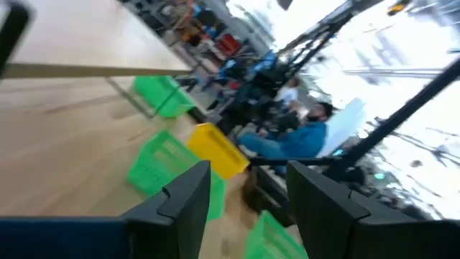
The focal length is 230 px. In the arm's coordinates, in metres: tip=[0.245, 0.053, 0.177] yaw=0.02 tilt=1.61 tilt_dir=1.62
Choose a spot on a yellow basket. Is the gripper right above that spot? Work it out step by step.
Yellow basket: pixel (210, 144)
Spot straight below the gripper: below the picture
Error right in the picture ≈ 0.048 m
Error up in the picture ≈ 0.414 m
Picture right, in the arm's axes = (cos(yaw), sin(yaw)) = (cos(0.02), sin(0.02)) = (1.000, 0.020)
Picture up, in the arm's axes = (-sin(yaw), cos(yaw)) = (-0.020, 1.000)
Move = error right · picture right + error up · picture up = 0.048 · (1.000, 0.020) + 0.414 · (-0.020, 1.000) = (0.040, 0.415) m
Target = tip + move = (0.245, 0.053) + (0.040, 0.415) = (0.285, 0.468) m
Length of the move = √(0.040² + 0.415²) = 0.417 m
Lined up (within 0.02 m)? 0.417 ≥ 0.02, so no
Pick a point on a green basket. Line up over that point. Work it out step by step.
Green basket: pixel (167, 159)
Spot straight below the gripper: below the picture
Error right in the picture ≈ -0.011 m
Error up in the picture ≈ 0.302 m
Picture right, in the arm's axes = (cos(yaw), sin(yaw)) = (cos(0.02), sin(0.02)) = (1.000, 0.020)
Picture up, in the arm's axes = (-sin(yaw), cos(yaw)) = (-0.020, 1.000)
Move = error right · picture right + error up · picture up = -0.011 · (1.000, 0.020) + 0.302 · (-0.020, 1.000) = (-0.017, 0.302) m
Target = tip + move = (0.245, 0.053) + (-0.017, 0.302) = (0.228, 0.355) m
Length of the move = √((-0.017)² + 0.302²) = 0.302 m
Already lined up (within 0.02 m)? 0.302 ≥ 0.02, so no
